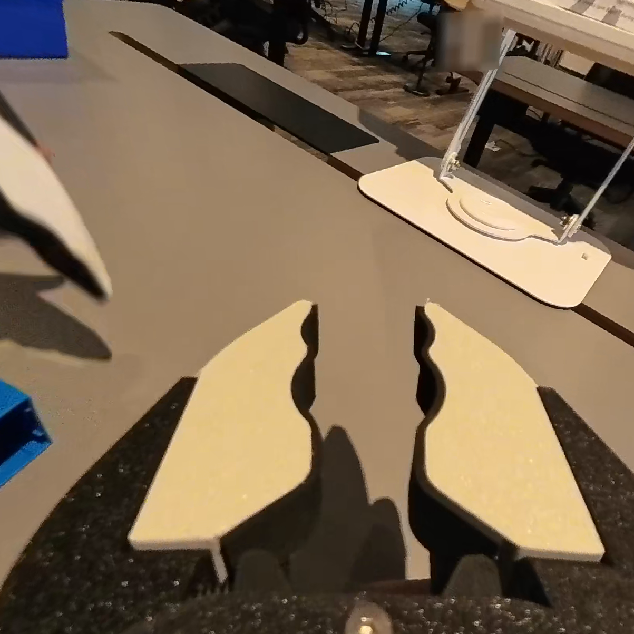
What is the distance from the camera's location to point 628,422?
235 mm

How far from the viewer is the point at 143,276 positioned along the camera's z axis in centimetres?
26.5

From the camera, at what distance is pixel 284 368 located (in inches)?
3.77

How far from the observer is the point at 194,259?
0.932ft

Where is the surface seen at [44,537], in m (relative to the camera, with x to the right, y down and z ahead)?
(-0.039, 0.032, 0.065)

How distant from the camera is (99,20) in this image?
0.629 metres

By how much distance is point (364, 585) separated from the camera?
0.156 metres

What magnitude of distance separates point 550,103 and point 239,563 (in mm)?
1631

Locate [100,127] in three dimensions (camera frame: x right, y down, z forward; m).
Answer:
(-0.180, -0.160, 0.394)

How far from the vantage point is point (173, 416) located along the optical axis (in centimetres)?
8.5

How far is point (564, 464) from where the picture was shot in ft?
0.221

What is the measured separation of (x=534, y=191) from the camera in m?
2.289

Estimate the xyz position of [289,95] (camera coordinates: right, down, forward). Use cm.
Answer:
(-3.0, -27.9, 55.8)
